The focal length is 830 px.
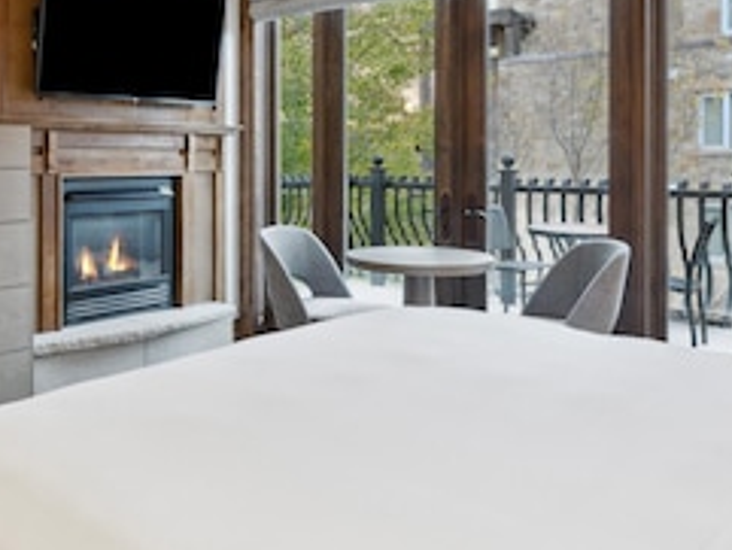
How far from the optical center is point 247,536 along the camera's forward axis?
114 cm

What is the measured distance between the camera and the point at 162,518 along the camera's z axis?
1170mm

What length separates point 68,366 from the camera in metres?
3.84

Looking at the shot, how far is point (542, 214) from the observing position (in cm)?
428

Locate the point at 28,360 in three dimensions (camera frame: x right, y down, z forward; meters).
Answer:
(-1.44, 0.36, 3.42)

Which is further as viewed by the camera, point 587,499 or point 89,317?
point 89,317

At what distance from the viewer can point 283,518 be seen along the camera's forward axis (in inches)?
47.2

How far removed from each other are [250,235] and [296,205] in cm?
33

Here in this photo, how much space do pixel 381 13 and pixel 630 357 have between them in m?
2.95

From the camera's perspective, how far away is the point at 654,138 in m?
3.89

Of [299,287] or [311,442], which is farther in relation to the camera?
[299,287]

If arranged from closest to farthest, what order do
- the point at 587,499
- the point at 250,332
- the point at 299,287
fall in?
1. the point at 587,499
2. the point at 299,287
3. the point at 250,332

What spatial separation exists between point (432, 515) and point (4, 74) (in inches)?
125

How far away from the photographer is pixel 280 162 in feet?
16.7

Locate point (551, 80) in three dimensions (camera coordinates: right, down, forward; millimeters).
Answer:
(848, -940, 4105)

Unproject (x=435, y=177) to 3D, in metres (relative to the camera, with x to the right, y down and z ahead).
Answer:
(0.33, -0.52, 4.47)

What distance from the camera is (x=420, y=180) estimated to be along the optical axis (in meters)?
4.57

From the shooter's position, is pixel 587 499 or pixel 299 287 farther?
pixel 299 287

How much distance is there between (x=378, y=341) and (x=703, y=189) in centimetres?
223

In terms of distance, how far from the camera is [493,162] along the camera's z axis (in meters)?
4.32

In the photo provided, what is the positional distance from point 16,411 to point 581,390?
45.5 inches

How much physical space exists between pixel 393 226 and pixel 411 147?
457 millimetres

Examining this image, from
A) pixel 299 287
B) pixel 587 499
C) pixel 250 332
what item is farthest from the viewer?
pixel 250 332
